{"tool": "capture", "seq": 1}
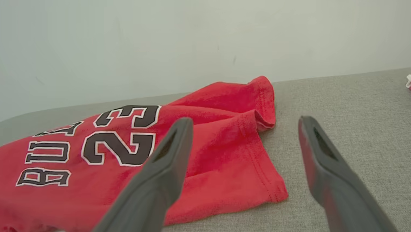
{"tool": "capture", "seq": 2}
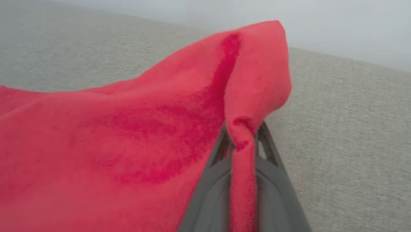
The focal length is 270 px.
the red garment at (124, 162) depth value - 16.9 cm
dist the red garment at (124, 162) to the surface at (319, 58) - 20.4 cm
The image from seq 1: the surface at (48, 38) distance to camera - 77.8 cm
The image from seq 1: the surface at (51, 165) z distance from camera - 34.6 cm
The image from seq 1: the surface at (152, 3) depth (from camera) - 65.3 cm
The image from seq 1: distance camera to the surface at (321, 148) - 9.0 cm
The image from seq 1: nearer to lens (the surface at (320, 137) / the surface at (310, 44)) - The surface at (320, 137)
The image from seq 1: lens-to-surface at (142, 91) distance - 77.1 cm
